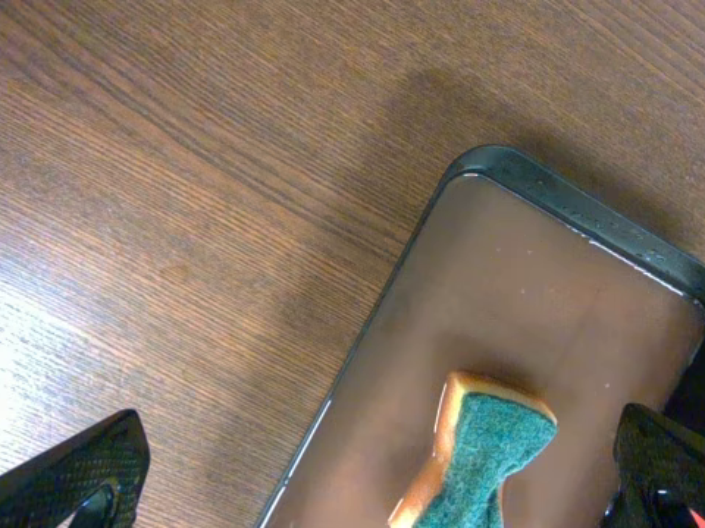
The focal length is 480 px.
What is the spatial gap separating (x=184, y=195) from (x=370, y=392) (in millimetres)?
139

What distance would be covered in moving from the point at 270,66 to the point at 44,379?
0.195 metres

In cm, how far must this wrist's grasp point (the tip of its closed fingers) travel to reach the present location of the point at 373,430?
16.8

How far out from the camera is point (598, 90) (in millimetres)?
251

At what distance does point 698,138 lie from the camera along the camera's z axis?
255 millimetres

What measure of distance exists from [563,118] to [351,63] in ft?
0.384

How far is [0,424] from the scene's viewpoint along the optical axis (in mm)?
249

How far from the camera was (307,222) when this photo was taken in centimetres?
24.8

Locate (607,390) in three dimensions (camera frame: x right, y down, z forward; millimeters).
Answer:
(143, 71, 256)

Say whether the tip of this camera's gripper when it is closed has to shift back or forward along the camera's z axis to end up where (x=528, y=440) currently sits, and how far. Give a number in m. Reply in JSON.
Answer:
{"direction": "forward", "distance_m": 0.133}

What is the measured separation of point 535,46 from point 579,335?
15.9 cm

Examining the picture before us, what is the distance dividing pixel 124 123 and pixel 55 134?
33mm

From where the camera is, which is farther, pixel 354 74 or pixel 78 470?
pixel 354 74

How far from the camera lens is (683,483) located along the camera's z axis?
0.071 meters

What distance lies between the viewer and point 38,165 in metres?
0.243

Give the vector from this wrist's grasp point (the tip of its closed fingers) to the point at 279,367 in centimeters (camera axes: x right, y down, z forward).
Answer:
(-4.3, 2.0, 15.7)

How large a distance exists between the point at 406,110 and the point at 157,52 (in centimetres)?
12.7

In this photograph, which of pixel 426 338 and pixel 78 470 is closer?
pixel 78 470

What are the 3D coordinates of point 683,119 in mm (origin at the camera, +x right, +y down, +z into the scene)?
(186, -81, 254)

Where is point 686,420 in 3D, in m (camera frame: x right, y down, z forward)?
(0.180, 0.084, 0.243)

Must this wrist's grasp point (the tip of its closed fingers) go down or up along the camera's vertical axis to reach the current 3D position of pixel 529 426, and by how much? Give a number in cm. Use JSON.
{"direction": "down", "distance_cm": 4.6}

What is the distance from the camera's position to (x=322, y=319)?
25.1 centimetres

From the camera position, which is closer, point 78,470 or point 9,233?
point 78,470

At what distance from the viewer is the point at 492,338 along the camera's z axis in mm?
253

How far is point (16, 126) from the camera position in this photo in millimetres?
242
